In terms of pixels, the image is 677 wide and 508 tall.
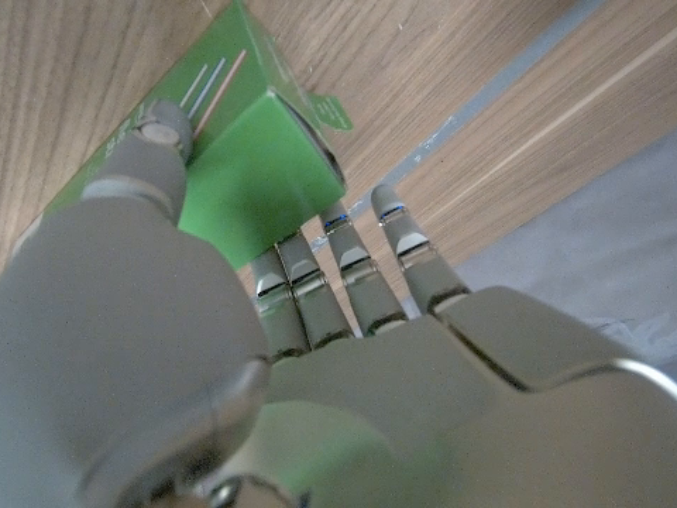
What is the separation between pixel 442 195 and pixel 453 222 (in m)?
0.065

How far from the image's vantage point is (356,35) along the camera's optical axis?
0.174 meters

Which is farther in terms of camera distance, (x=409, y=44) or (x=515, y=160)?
(x=515, y=160)

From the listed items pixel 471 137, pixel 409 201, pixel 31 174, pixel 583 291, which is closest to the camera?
pixel 31 174

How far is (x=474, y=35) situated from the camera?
20.5 cm

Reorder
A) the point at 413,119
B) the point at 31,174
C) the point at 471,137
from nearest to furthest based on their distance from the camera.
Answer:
the point at 31,174
the point at 413,119
the point at 471,137

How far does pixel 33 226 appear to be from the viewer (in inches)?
6.85

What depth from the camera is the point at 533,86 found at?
260 mm

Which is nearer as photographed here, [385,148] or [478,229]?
[385,148]

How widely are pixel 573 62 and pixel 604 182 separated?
0.228m

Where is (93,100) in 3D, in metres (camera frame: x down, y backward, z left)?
(-0.070, -0.141, 0.121)

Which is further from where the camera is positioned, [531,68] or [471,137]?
[471,137]

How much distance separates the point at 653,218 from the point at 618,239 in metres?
0.033

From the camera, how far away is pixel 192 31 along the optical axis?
13.9 cm

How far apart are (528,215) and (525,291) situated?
90 mm

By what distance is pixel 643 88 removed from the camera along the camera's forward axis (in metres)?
0.316

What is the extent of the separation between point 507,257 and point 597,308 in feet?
0.343

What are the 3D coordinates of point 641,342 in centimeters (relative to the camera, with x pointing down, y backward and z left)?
(8.3, -36.6, -30.1)

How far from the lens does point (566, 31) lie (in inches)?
9.09

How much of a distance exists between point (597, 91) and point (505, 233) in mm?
198

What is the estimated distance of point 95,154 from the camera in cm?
15.8

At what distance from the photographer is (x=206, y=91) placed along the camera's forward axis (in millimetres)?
112

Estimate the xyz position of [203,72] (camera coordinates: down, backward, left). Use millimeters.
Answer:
(-66, -120, 54)
